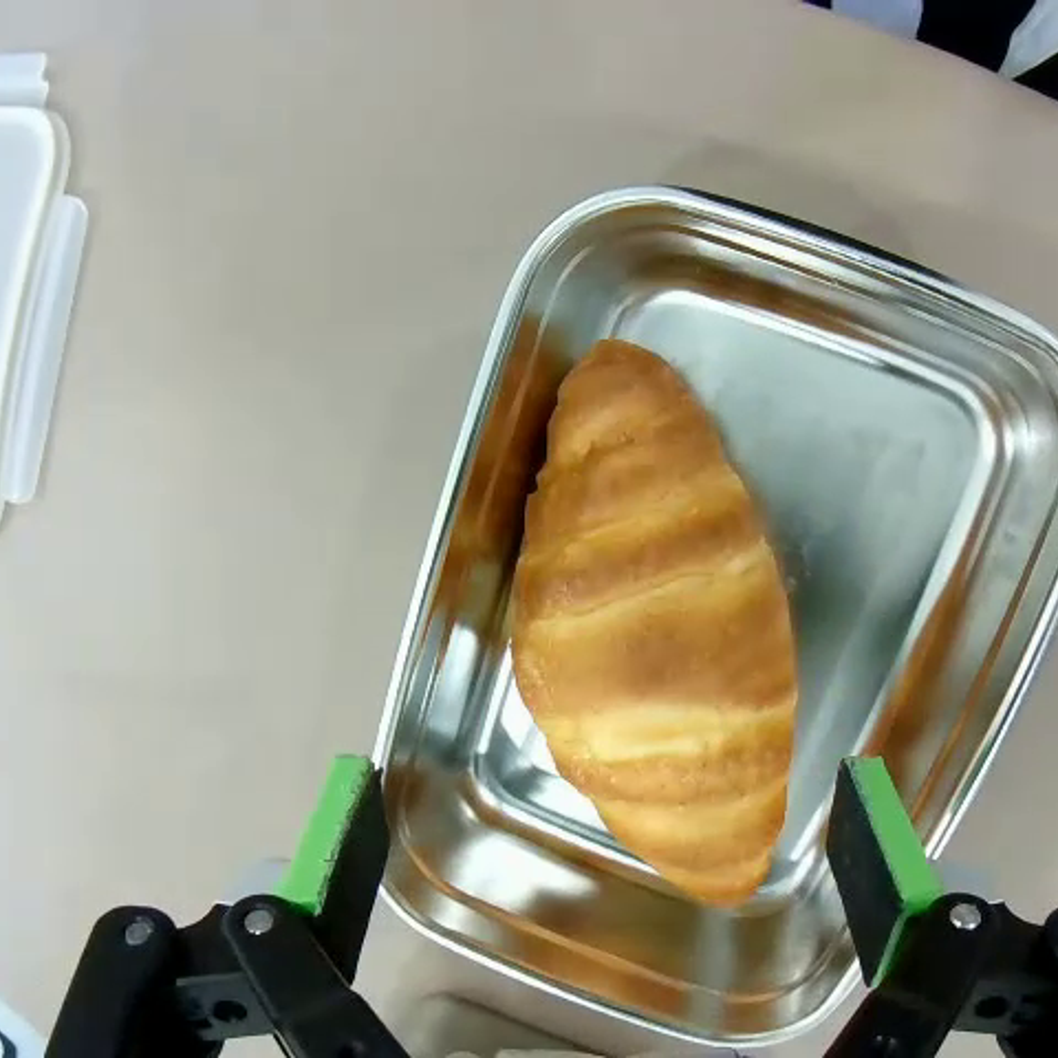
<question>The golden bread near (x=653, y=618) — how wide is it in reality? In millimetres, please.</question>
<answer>Close to 65 millimetres.</answer>
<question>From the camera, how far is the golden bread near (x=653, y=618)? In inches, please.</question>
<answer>Maybe 6.7 inches.</answer>
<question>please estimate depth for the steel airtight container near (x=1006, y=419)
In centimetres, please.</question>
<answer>18.0 centimetres from the camera.</answer>
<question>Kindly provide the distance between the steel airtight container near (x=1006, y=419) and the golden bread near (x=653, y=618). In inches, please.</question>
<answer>Roughly 4.0 inches.</answer>
